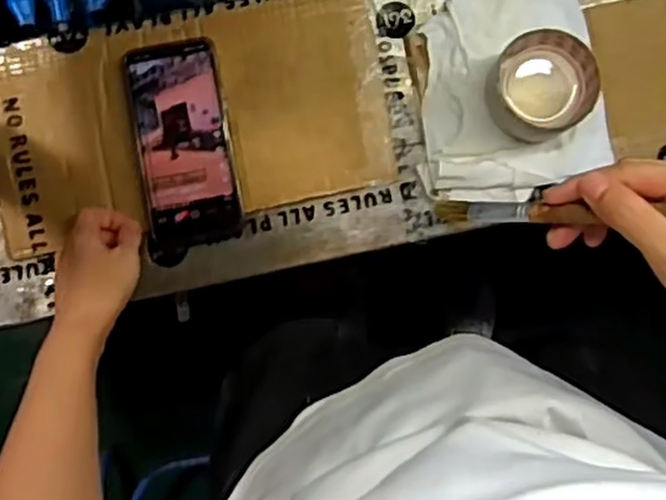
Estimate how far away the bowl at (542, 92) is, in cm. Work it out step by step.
Opposite edges: (486, 86), (600, 86)
Actual span: about 9.4 cm
Apparent span = 600 - 486 = 114 px
Focal length: about 740 px
Distance from the camera = focal length * actual span / apparent span = 740 * 9.4 / 114 = 61.0 cm
